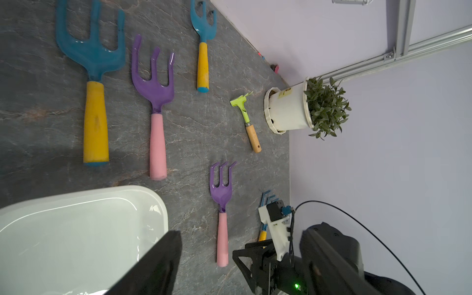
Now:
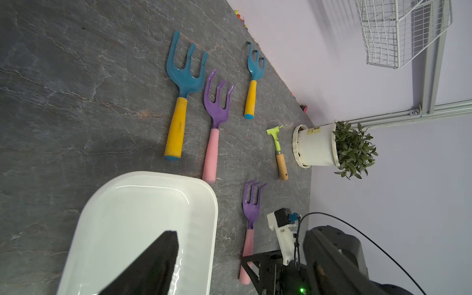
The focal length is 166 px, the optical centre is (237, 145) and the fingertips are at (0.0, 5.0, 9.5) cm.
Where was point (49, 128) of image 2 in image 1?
out of view
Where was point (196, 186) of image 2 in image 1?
[134, 192]
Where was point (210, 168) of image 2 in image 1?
[157, 163]
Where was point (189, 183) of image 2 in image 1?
[125, 193]
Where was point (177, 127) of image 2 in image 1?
[93, 124]
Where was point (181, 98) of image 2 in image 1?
[92, 82]
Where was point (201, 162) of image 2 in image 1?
[145, 157]
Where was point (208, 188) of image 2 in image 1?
[150, 193]
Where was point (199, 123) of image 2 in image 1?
[132, 110]
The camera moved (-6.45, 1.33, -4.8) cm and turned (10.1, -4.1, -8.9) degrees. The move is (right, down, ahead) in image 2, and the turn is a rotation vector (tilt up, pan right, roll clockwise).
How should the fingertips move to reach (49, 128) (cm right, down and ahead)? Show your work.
Match in image 1: out of view, so can't triangulate
Estimated depth ≈ 18.5 cm
Right of the camera ≈ -21.0 cm
Down from the camera ≈ -1.7 cm
From the fingertips = (right, down, depth) - fingertips = (-21.0, -1.7, 18.5) - (0.0, 5.0, 9.5) = (-21.0, -6.7, 9.0) cm
Would the fingertips close on that exact spot? no
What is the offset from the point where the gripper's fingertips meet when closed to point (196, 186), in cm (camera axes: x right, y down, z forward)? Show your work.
Match in image 1: (134, 192)
Lens distortion: small
With the camera's turn undone = (134, 192) rotated by (-10.1, 4.1, 8.9) degrees = (136, 206)
Shift in x = 136 - 196 = -60 px
Pixels from centre = 136 - 237 = -101 px
Depth = (focal length × move right - pixels from centre × move ahead) / shift = (166 × (-6.45) - (-101) × (-4.8)) / (-60) = (-1070.7 - 484.8) / (-60) = -1555.5 / (-60) = 25.9 cm
Right of the camera ≈ -6.5 cm
Down from the camera ≈ 6.0 cm
From the fingertips = (right, down, depth) - fingertips = (-6.5, 6.0, 25.9) - (0.0, 5.0, 9.5) = (-6.5, 1.0, 16.4) cm
Would the fingertips close on that exact spot? no
